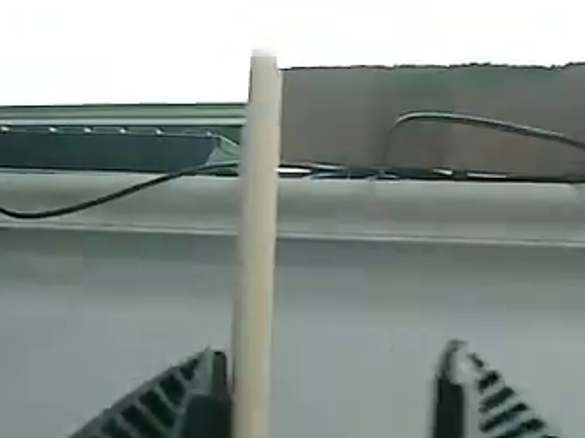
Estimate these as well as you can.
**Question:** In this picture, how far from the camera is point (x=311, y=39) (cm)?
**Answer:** 66.2 centimeters

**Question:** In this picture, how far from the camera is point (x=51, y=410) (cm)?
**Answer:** 49.6 centimeters

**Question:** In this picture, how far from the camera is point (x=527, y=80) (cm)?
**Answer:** 38.2 centimeters

